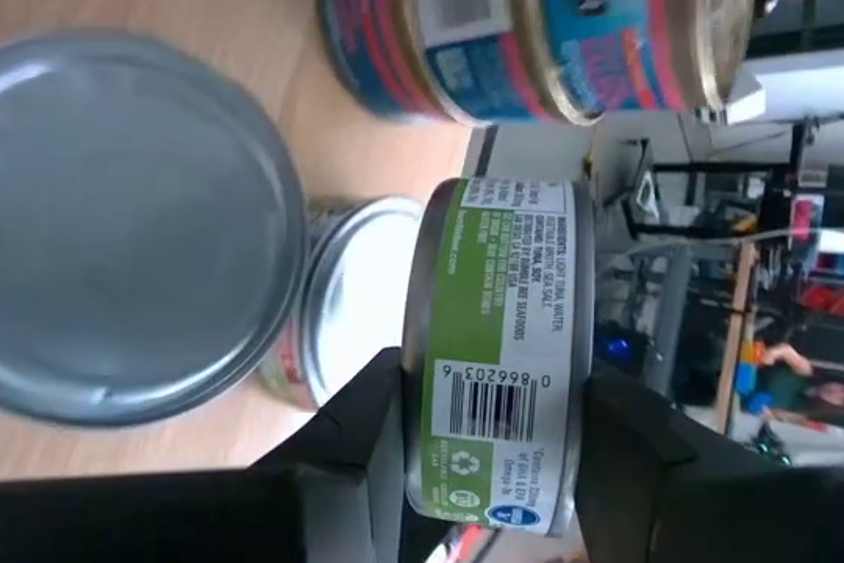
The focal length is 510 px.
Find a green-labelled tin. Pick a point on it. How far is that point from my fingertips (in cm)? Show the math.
Where the fingertips would meet: pixel (490, 370), depth ≈ 10.9 cm
Green-labelled tin: pixel (496, 313), depth ≈ 8.6 cm
Forward = object depth - fingertip depth = 8.6 - 10.9 = -2.3 cm
Right of the fingertips ≈ -0.1 cm
Down from the fingertips ≈ -1.3 cm
Total distance = √(forward² + right² + down²) = √((-2.3)² + (-0.1)² + (-1.3)²) = 2.6 cm
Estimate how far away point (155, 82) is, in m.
0.112
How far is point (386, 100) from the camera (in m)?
0.186
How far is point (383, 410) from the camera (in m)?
0.075
